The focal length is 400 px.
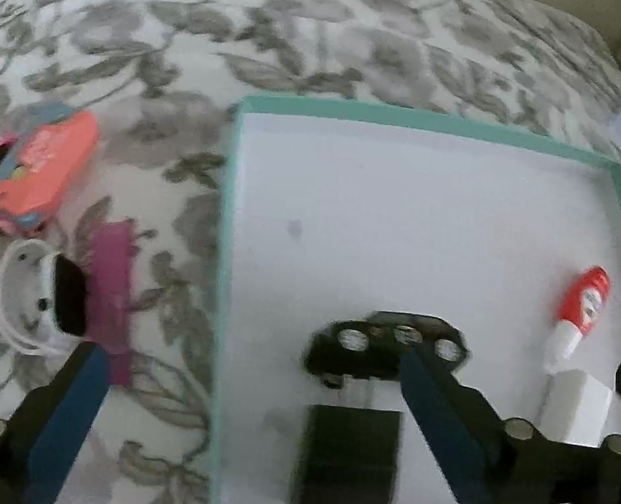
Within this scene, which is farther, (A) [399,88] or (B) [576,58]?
(B) [576,58]

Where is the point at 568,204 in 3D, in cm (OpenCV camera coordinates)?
(19.5, -3.3, 25.6)

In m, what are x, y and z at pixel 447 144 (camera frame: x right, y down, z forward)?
(0.089, -0.067, 0.242)

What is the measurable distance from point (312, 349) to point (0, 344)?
0.163 meters

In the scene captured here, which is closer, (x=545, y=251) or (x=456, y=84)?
(x=545, y=251)

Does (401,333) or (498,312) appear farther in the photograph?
(498,312)

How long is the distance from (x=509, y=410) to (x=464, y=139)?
16.5cm

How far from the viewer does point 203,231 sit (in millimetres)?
205

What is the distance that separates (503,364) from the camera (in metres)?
0.207

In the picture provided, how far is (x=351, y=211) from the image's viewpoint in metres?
0.220

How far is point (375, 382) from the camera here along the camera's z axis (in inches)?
7.51

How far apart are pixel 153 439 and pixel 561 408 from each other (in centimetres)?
21.7

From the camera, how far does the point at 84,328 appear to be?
0.171m

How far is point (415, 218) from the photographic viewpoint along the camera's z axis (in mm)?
226

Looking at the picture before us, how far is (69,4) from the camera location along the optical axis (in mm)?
247

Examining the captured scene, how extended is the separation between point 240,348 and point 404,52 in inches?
9.30

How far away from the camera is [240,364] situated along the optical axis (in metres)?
0.184

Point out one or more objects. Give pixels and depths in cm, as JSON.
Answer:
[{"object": "magenta comb", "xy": [113, 292], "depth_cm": 17.8}, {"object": "black wall charger block", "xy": [350, 467], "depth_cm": 14.9}, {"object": "grey floral-print white cover", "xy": [188, 4], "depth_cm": 24.5}]
